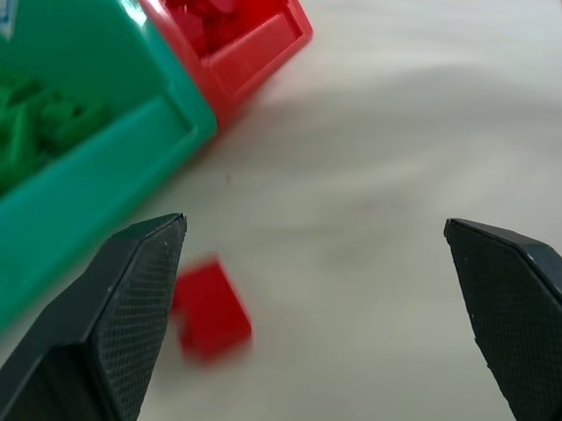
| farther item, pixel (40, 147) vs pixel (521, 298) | pixel (40, 147) |
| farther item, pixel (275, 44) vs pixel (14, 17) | pixel (275, 44) |
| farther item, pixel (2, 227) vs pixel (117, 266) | pixel (2, 227) |
